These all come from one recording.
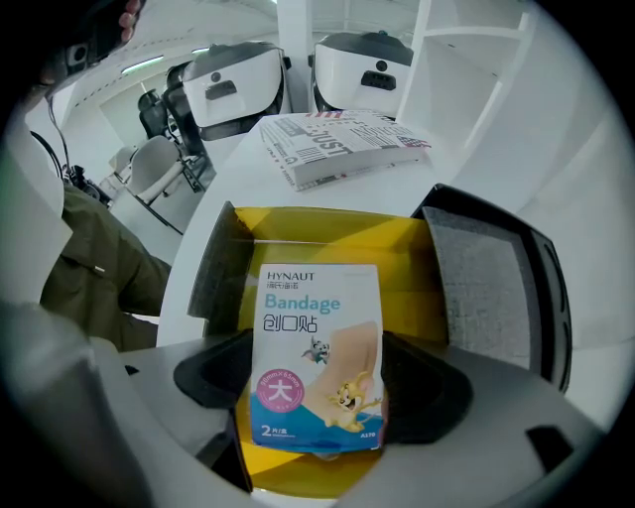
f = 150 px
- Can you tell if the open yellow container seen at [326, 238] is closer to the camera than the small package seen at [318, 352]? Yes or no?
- no
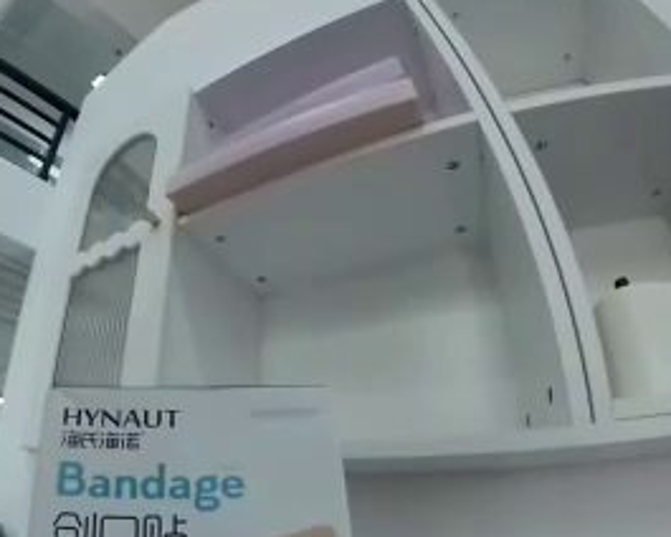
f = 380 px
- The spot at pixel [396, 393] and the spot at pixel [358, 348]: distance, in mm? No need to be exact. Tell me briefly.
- Just about 93 mm.
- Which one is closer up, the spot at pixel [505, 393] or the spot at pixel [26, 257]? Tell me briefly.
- Looks like the spot at pixel [505, 393].
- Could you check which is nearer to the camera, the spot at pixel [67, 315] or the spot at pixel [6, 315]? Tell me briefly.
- The spot at pixel [67, 315] is nearer the lens.
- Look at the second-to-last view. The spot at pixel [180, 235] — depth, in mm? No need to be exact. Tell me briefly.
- Depth: 1084 mm.
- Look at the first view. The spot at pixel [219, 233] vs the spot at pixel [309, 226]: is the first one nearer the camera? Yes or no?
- yes
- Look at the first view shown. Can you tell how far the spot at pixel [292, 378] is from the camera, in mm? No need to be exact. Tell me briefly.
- Approximately 77 mm.
